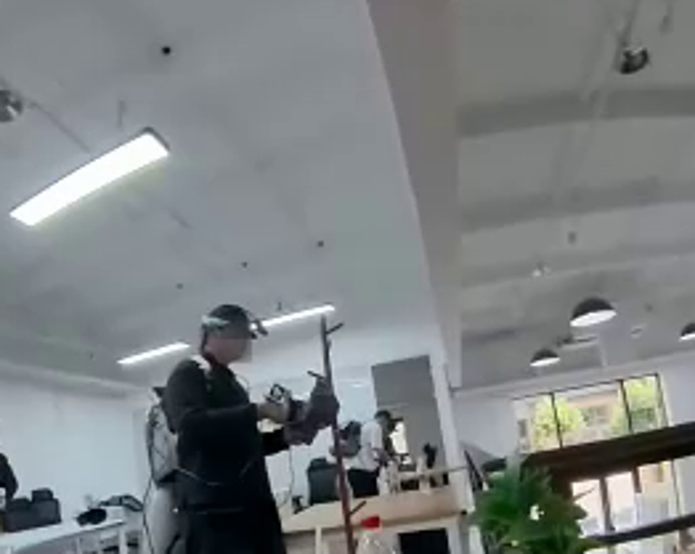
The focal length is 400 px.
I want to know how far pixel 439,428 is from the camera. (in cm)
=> 523.5
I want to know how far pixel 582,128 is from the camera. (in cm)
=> 359.6
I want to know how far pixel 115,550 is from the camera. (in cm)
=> 401.7
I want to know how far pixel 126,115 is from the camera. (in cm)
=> 315.2
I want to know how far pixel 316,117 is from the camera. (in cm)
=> 355.5
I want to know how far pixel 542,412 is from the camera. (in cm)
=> 562.7
